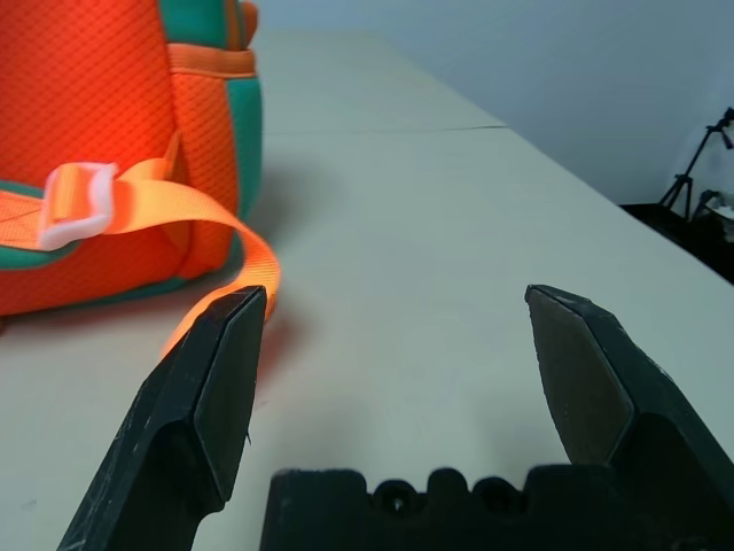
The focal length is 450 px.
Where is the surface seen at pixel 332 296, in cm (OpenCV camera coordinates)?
(-1.6, 1.2, 26.2)

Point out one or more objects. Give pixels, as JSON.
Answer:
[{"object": "tripod", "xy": [705, 137]}]

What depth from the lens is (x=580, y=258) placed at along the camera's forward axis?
0.32 meters

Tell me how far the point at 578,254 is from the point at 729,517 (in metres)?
0.28

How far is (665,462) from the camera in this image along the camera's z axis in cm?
7.4

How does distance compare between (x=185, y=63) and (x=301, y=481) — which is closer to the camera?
(x=301, y=481)

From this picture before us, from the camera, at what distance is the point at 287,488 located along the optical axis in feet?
0.20

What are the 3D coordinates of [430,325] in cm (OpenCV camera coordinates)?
(3.8, 2.7, 24.7)

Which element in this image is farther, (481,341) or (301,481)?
(481,341)

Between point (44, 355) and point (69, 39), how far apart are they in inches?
5.60

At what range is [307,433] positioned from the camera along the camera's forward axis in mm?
186

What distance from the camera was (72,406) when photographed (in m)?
0.19

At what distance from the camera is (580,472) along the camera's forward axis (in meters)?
0.06

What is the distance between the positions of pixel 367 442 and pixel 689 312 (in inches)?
8.81

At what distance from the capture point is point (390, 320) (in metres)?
0.25

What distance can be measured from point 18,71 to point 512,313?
262 mm

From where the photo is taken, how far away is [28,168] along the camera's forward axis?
187mm

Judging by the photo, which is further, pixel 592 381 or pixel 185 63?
pixel 185 63
